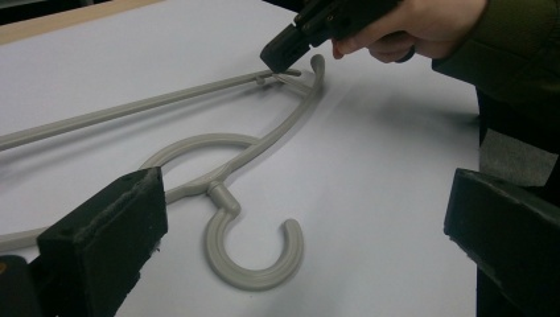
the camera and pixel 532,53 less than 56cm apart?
Yes

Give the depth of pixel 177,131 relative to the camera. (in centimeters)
Roughly 26.3cm.

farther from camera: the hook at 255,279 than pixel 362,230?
No

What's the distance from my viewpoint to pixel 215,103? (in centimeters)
I'd say 29.9cm.

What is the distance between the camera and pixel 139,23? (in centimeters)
It's roughly 39.6cm from the lens.

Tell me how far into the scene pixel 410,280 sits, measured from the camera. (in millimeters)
Looks like 196mm.

